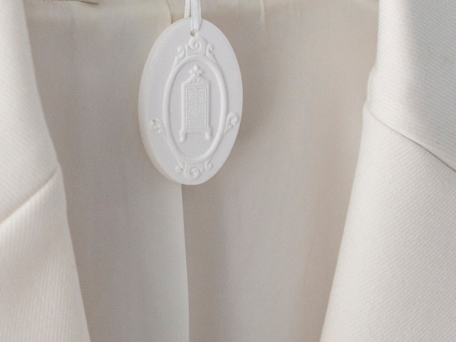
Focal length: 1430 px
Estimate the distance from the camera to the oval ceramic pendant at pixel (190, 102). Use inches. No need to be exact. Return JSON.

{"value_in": 24}

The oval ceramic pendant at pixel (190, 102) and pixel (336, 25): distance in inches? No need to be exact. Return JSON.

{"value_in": 4}

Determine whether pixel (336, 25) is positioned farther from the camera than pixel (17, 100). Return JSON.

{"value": true}

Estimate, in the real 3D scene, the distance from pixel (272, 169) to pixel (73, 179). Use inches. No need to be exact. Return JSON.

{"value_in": 4}

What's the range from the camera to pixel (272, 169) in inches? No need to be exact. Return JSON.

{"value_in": 26}

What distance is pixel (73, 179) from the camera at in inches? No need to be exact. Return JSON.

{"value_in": 25}

